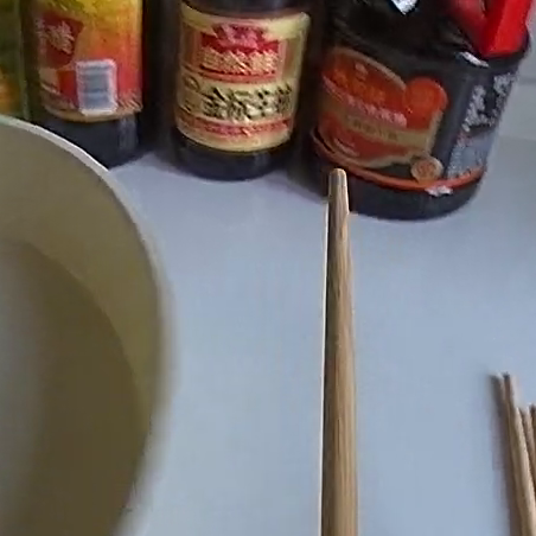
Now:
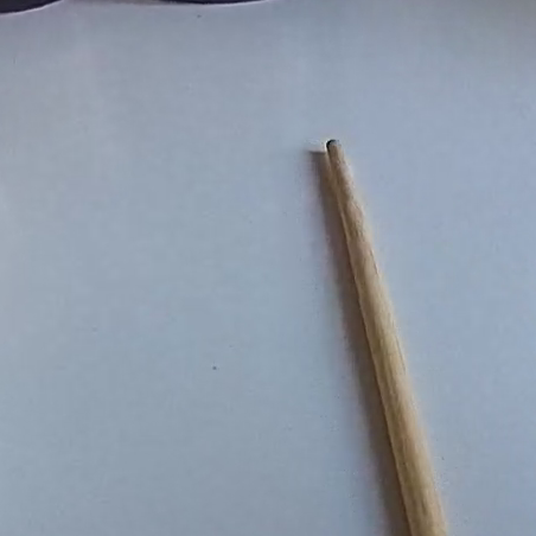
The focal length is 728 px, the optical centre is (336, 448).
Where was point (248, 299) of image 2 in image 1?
[428, 483]
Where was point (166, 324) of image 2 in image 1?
[380, 493]
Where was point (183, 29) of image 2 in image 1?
[359, 241]
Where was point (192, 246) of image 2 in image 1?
[391, 439]
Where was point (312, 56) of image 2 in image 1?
[454, 288]
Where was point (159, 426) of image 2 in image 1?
out of view
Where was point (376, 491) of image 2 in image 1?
out of view
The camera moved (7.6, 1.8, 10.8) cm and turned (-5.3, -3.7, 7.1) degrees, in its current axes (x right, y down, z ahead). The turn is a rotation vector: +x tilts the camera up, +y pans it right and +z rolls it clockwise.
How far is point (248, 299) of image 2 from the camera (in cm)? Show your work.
In image 1: (428, 483)
Lens distortion: small
Corrected for the turn = (428, 483) rotated by (5.3, 3.7, -7.1) degrees = (476, 401)
Parallax in x = 476 - 248 = 228 px
Pixels from centre = 476 - 336 = 140 px
Depth = (focal length × move right - pixels from centre × move ahead) / parallax = (728 × 7.6 - 140 × 10.8) / 228 = (5532.8 - 1512) / 228 = 4020.8 / 228 = 17.6 cm
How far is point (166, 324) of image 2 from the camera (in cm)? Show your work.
In image 1: (380, 493)
Lens distortion: small
Corrected for the turn = (380, 493) rotated by (5.3, 3.7, -7.1) degrees = (428, 417)
Parallax in x = 428 - 166 = 262 px
Pixels from centre = 428 - 336 = 92 px
Depth = (focal length × move right - pixels from centre × move ahead) / parallax = (728 × 7.6 - 92 × 10.8) / 262 = (5532.8 - 993.6) / 262 = 4539.2 / 262 = 17.3 cm
